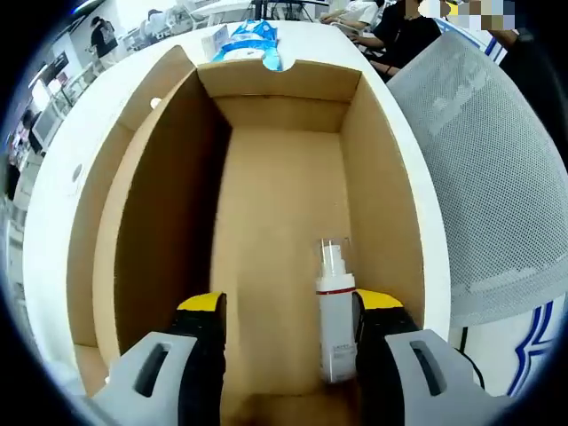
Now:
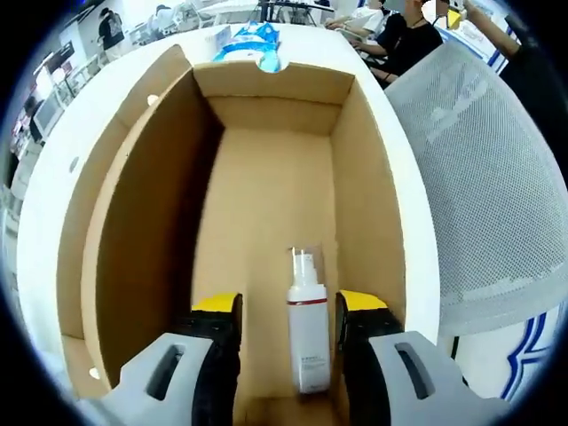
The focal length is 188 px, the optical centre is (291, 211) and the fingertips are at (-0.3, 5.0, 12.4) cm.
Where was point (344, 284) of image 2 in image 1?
[361, 280]
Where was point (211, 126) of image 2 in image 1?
[219, 127]
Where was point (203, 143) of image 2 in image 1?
[212, 144]
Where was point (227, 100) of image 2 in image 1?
[234, 100]
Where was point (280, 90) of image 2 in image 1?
[286, 89]
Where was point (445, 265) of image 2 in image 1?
[454, 257]
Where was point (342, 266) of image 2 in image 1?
[358, 260]
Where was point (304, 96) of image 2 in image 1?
[311, 94]
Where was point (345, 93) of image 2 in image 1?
[352, 90]
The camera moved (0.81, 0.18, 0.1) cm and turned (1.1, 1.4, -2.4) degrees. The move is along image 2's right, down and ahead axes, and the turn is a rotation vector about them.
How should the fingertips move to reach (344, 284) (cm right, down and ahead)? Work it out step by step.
Same point in image 1: (361, 280)
Lens distortion: small
Corrected for the turn = (361, 280) rotated by (-1.1, -1.4, 2.4) degrees = (353, 286)
Parallax in x = 353 - 344 = 9 px, too small to triangulate
Depth by eye ≈ 13.8 cm
Right of the camera ≈ 4.3 cm
Down from the camera ≈ 5.9 cm
Offset = (right, down, depth) - fingertips = (4.3, 5.9, 13.8) - (-0.3, 5.0, 12.4) = (4.6, 0.9, 1.4) cm
Between the fingers? maybe
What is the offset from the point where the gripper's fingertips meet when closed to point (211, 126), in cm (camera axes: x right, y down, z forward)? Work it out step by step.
Same point in image 1: (219, 127)
Lens distortion: too large to triangulate
Depth by eye ≈ 18.1 cm
Right of the camera ≈ -8.9 cm
Down from the camera ≈ -9.4 cm
Offset = (right, down, depth) - fingertips = (-8.9, -9.4, 18.1) - (-0.3, 5.0, 12.4) = (-8.6, -14.4, 5.7) cm
Between the fingers? no
